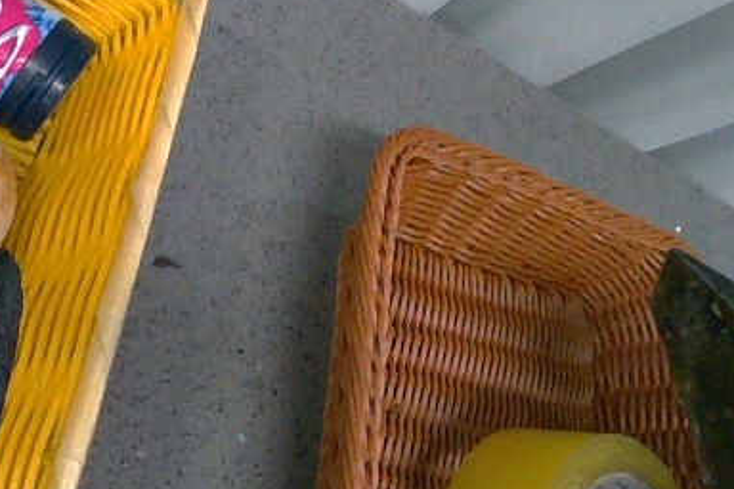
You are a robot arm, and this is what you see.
You point straight at the tape located at (526, 486) after moving 4.0 in to the right and 8.5 in down.
For the fingertips to be even with the tape located at (526, 486), the arm must advance 4.8 in.
